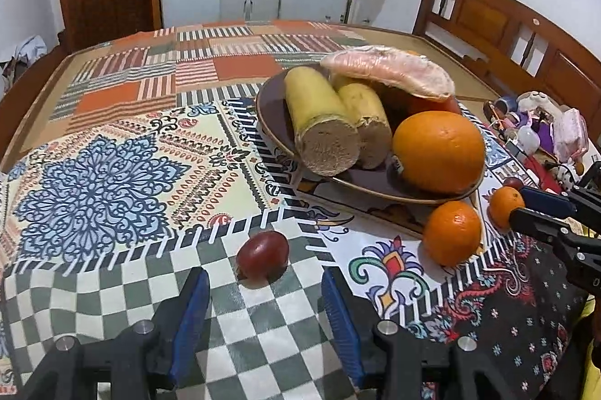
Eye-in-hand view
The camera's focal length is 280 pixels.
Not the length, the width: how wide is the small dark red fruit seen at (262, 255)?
2.8 cm
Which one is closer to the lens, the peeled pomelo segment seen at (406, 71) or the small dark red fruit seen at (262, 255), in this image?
the small dark red fruit
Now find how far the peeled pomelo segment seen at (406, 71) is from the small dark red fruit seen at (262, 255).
16.2 cm
